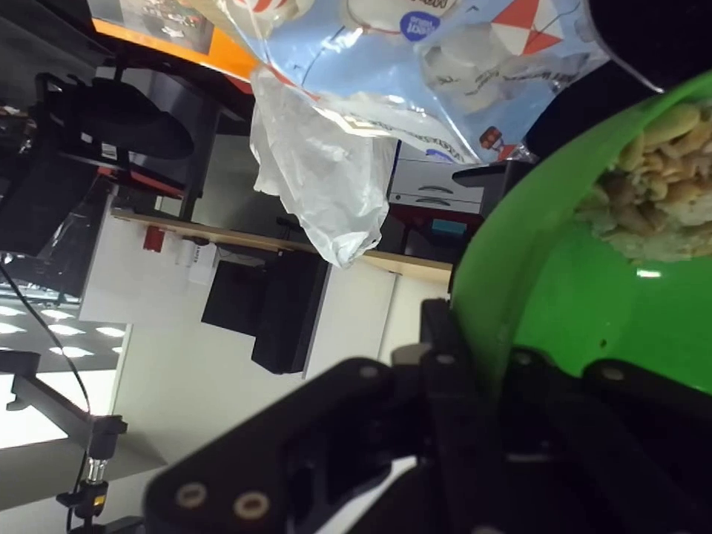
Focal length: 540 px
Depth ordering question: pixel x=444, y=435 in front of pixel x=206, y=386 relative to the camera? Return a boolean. True
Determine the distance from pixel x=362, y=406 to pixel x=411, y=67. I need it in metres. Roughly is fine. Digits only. 0.2
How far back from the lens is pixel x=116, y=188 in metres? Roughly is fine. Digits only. 2.6
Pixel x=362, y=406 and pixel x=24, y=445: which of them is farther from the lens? pixel x=24, y=445
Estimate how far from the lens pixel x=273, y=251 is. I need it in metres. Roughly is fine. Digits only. 2.6
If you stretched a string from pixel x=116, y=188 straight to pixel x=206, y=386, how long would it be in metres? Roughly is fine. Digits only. 1.2
